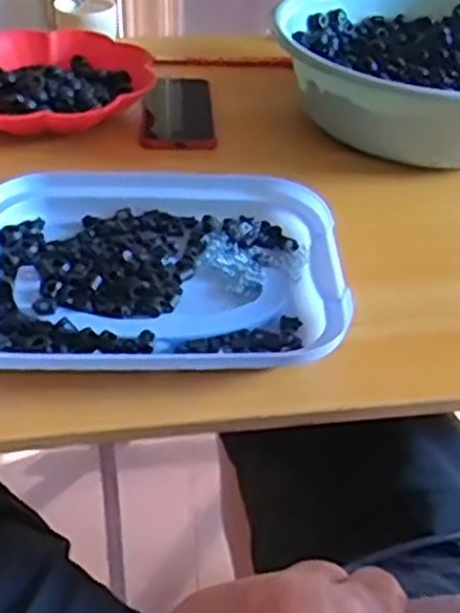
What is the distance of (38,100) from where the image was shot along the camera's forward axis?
0.683 m

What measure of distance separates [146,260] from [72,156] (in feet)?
0.644

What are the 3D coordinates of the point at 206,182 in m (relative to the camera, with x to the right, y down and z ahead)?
(-0.019, -0.099, 0.623)

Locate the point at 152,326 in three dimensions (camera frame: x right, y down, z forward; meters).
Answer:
(-0.050, 0.012, 0.512)

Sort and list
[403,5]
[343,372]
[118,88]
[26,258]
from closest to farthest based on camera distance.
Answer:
1. [343,372]
2. [26,258]
3. [118,88]
4. [403,5]

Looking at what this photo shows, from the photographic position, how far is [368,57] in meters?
0.771

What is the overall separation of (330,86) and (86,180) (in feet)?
0.742

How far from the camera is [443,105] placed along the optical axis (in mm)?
611

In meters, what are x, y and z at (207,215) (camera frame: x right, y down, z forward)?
(-0.017, -0.072, 0.616)

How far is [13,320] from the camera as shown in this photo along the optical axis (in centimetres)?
51.5

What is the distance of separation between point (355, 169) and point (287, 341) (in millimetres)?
256

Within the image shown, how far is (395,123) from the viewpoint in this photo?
0.662 m

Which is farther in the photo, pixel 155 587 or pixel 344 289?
pixel 155 587

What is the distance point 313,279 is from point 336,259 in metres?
0.022

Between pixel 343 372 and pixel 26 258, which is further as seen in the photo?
pixel 26 258

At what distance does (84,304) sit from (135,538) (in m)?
0.565

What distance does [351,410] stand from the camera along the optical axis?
484 millimetres

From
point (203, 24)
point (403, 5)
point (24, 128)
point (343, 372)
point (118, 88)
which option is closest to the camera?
point (343, 372)

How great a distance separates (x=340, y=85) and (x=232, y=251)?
194 millimetres

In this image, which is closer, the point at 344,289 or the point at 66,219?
the point at 344,289

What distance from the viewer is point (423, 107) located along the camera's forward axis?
623 millimetres

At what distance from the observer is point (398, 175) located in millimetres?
693

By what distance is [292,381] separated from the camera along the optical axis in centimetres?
49.7
